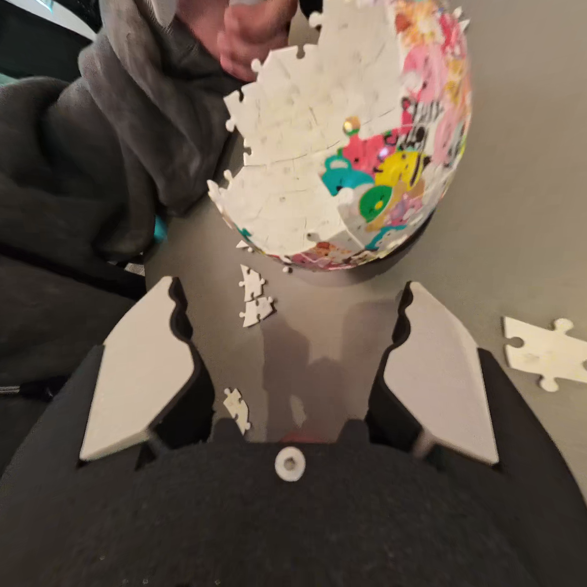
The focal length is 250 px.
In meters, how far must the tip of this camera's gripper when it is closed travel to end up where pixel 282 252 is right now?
0.031

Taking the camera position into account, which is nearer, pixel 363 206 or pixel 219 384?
pixel 363 206

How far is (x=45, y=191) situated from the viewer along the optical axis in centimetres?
28.4

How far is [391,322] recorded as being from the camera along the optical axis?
0.165m

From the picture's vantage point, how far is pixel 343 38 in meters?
0.090

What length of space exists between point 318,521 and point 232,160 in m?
0.340

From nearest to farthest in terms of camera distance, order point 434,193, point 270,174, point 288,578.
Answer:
point 288,578 → point 434,193 → point 270,174

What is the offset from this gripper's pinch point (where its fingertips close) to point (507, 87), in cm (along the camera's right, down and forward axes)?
(12.5, -11.0, 0.1)

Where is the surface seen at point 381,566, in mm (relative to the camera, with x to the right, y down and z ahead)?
(13, 42, 38)

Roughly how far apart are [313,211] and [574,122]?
0.484 ft

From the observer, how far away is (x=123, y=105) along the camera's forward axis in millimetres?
252

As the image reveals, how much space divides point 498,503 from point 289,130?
161 millimetres

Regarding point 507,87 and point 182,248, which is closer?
point 507,87

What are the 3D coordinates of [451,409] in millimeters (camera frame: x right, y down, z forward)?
(41, 30, 64)

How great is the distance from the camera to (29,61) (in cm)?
86.7

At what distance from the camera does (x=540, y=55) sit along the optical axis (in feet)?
0.448

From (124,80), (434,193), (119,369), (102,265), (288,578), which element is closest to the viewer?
(288,578)

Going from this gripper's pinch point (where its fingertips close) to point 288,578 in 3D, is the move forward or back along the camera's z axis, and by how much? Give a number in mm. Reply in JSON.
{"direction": "back", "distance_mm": 106}

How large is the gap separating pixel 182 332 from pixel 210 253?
0.765 feet

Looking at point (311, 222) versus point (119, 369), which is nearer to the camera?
point (119, 369)

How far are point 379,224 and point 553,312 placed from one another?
0.103 metres

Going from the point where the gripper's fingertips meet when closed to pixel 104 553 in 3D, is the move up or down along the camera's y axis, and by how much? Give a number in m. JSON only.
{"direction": "down", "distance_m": 0.051}

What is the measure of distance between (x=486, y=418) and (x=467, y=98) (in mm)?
104

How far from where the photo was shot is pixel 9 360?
240mm

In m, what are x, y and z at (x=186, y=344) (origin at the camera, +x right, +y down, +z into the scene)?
(-0.035, 0.017, 0.081)

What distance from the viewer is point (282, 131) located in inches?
5.40

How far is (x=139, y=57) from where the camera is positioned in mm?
221
